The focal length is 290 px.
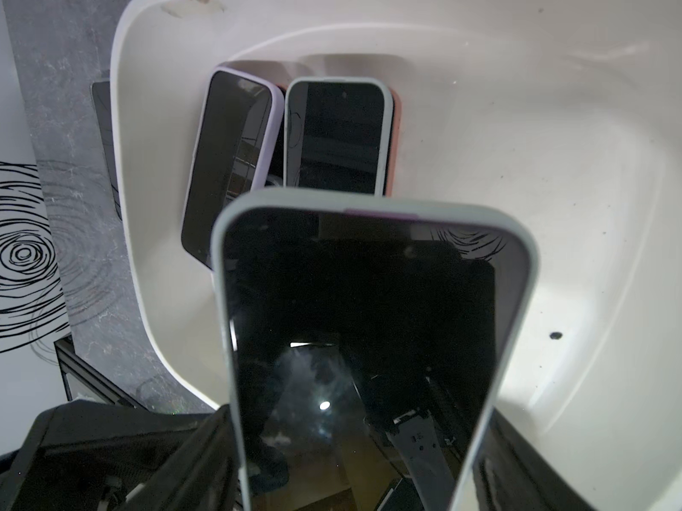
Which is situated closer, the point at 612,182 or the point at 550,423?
the point at 612,182

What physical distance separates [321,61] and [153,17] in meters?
0.105

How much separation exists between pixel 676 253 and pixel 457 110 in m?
0.140

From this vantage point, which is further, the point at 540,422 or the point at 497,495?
the point at 540,422

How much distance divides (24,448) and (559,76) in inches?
11.70

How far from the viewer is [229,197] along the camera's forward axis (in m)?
0.237

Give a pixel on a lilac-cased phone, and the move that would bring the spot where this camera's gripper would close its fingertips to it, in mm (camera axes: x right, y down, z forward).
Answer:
(228, 154), offset (-94, -126, 138)

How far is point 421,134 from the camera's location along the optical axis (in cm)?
19.0

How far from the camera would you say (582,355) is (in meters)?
0.175

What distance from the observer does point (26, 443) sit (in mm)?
126

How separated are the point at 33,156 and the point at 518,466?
2.434 feet

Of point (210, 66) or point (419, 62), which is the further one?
point (210, 66)

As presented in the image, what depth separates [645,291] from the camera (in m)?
0.154

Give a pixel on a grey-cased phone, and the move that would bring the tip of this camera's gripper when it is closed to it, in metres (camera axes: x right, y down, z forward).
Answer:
(339, 136), offset (-0.006, -0.123, 0.092)

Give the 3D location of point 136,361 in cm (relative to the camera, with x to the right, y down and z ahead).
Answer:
(-33.1, 16.1, 48.2)

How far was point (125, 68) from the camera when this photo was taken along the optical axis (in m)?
0.210

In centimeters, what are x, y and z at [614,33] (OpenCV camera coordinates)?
(13.6, -10.3, 13.5)

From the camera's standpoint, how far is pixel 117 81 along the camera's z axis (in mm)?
211

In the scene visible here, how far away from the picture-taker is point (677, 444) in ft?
0.371
